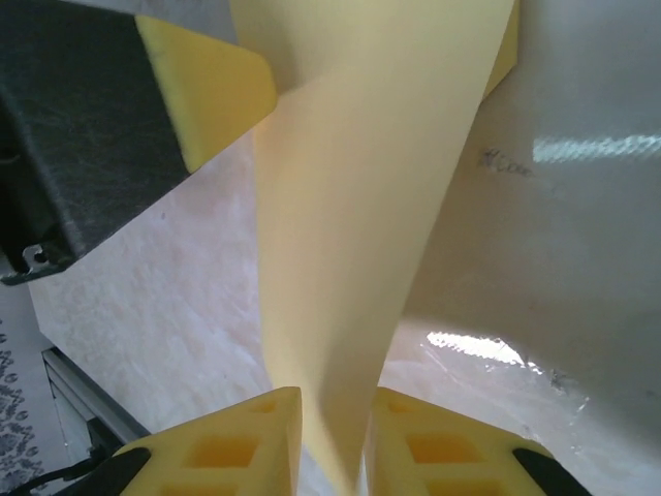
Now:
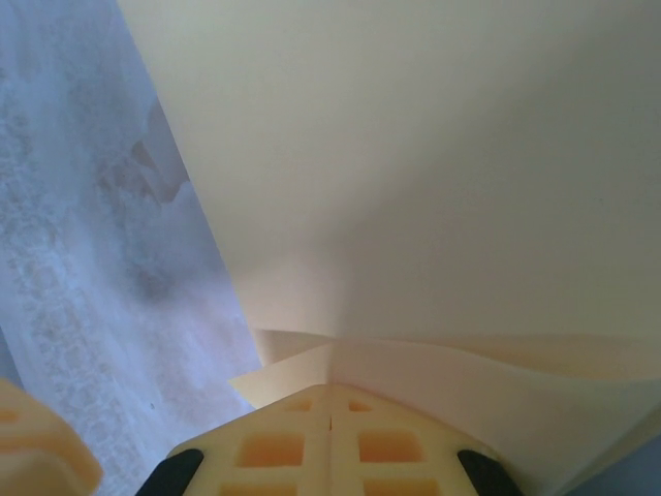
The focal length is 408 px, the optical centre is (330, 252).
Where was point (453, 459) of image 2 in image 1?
on the gripper
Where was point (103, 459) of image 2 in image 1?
[104, 306]
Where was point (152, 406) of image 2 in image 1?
[164, 214]
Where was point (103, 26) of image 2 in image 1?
out of view
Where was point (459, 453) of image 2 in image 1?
on the gripper
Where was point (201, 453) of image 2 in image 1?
on the gripper
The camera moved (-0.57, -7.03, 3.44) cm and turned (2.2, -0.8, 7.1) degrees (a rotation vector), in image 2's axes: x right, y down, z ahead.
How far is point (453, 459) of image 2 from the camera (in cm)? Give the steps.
In image 1: it moves with the camera, so can't triangulate
Estimated depth ~ 6.0 cm
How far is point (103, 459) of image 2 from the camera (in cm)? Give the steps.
In image 1: (104, 306)
Lens distortion: small
Corrected for the turn = (104, 306) rotated by (-2.2, 0.8, -7.1) degrees = (119, 349)
Disparity in y = 349 - 459 = -110 px
Pixels from centre = 349 - 252 = 97 px
Depth = (focal length * move down - pixels from centre * move ahead) / disparity = (408 * (-7.03) - 97 * 3.44) / (-110) = (-2868.24 - 333.68) / (-110) = -3201.92 / (-110) = 29.1 cm
